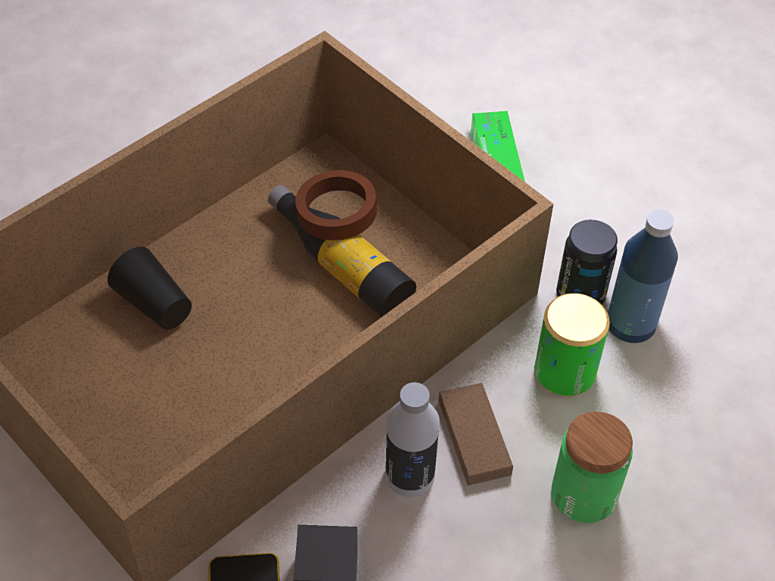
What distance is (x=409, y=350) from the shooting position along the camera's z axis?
1.424 metres

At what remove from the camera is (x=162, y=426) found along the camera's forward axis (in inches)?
57.56

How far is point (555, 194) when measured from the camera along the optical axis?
169.6 centimetres

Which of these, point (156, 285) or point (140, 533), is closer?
point (140, 533)

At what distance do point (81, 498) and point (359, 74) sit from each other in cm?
63.2

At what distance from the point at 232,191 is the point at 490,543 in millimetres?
598

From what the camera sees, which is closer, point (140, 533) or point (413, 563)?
point (140, 533)

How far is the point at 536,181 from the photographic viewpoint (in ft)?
5.607

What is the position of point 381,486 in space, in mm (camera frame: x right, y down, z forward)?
(-7, 220, 1422)

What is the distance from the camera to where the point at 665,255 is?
143.3 centimetres

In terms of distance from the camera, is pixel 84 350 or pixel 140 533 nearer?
pixel 140 533

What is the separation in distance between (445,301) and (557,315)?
0.130m

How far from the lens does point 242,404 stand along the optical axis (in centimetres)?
148.2

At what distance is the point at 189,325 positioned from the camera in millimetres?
1550

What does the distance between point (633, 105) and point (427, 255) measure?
41.0 centimetres

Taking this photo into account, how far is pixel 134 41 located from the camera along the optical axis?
6.128ft

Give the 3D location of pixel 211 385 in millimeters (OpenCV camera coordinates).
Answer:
(-207, 112, 1497)
